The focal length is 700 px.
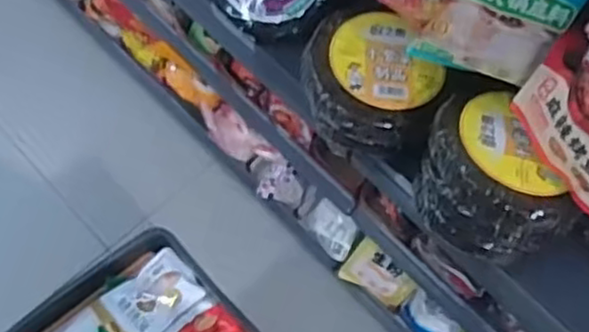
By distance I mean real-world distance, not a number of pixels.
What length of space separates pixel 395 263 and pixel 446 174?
22.18 inches

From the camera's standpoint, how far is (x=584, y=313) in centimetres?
97.7

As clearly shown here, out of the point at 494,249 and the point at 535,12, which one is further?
the point at 494,249

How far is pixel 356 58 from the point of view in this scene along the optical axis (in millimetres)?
930

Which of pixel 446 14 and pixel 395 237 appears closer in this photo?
pixel 446 14

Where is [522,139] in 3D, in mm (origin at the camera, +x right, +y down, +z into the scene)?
(265, -32, 799)

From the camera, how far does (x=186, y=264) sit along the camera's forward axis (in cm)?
115.8

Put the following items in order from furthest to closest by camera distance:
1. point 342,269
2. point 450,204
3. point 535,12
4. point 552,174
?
point 342,269, point 450,204, point 552,174, point 535,12

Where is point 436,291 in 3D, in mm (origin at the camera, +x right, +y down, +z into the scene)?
(255, 226, 1242)

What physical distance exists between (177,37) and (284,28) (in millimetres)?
425

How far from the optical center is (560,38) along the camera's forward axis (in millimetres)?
679

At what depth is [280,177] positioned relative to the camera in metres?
1.48

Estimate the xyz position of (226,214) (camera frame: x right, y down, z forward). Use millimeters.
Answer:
(-166, 119, 1760)

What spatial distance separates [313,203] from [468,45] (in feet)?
2.60

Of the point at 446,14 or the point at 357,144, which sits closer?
the point at 446,14

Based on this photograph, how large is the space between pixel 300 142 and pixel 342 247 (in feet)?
0.84

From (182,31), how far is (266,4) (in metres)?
0.35

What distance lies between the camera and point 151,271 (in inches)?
45.44

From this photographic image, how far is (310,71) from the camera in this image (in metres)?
0.93

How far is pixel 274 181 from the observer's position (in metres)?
1.48

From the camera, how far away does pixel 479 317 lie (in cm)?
117.6

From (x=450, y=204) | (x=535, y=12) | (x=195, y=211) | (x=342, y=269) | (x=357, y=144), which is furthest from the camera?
(x=195, y=211)

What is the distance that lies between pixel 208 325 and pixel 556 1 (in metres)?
0.71
